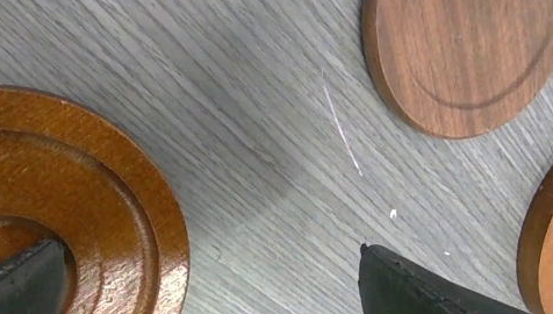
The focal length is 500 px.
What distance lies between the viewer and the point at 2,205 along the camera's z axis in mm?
130

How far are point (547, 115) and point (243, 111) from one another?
0.136 metres

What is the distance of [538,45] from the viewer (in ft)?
0.666

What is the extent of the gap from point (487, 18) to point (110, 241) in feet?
0.493

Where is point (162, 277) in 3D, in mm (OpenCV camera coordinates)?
(-36, 38, 152)

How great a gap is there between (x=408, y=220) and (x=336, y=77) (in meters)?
0.067

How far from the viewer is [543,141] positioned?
0.740ft

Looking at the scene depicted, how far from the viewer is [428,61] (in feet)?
0.599

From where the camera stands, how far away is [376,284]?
0.136m

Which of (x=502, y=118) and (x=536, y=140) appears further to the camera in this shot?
(x=536, y=140)

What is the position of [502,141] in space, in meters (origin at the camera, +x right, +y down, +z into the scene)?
(0.091, -0.006, 0.216)

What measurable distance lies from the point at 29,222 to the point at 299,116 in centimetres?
9.2

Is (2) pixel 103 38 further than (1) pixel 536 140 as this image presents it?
No

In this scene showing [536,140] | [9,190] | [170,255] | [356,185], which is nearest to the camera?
[9,190]

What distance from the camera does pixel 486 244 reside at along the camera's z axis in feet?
0.740

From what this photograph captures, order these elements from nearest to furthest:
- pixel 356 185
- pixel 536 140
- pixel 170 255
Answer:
pixel 170 255 < pixel 356 185 < pixel 536 140

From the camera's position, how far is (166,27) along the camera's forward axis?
148 mm

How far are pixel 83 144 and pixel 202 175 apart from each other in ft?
0.137

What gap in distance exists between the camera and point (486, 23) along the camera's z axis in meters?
0.190

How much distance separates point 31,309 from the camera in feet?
0.380

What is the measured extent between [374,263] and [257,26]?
0.080 meters

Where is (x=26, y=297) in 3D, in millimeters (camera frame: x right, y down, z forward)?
(-60, 34, 113)

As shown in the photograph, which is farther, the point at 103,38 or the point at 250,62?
the point at 250,62
